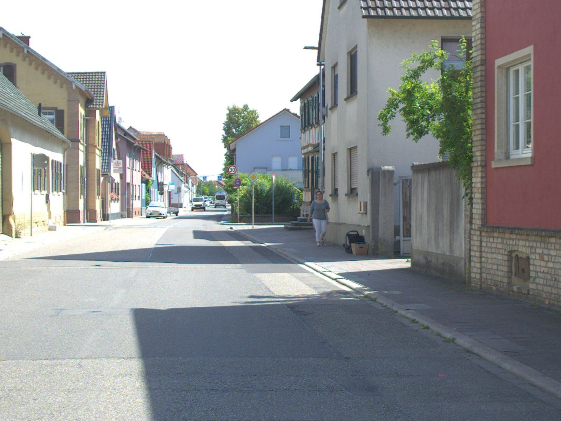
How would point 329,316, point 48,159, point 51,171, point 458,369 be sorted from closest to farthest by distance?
point 458,369
point 329,316
point 48,159
point 51,171

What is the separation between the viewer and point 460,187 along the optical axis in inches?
812

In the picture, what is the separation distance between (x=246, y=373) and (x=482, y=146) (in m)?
9.35

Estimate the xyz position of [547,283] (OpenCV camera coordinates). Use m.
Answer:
(3.48, 0.94, 15.69)

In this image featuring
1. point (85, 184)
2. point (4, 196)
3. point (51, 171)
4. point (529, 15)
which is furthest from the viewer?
point (85, 184)

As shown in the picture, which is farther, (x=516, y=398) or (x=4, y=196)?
(x=4, y=196)

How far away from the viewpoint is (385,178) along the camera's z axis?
95.2 ft

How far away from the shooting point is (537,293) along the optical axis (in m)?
16.0

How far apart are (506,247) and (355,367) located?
7224 mm

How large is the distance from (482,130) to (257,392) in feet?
33.9

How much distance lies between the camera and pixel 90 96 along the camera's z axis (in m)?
72.6

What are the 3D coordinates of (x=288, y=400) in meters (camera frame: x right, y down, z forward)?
(0.06, 1.42, 9.04)

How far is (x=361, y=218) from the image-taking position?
32955 mm

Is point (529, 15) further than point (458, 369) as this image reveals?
Yes

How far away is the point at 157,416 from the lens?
824cm

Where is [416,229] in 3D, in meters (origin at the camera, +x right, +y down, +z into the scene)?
(3.13, 0.43, 27.76)

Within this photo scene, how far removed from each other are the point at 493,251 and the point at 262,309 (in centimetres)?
409

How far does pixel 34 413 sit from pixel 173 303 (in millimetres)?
8552

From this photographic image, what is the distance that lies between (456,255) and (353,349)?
915 centimetres

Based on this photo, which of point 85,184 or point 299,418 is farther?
point 85,184

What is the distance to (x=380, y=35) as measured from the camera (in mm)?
29975

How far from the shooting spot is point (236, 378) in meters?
9.97

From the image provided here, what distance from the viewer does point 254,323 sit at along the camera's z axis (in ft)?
47.0
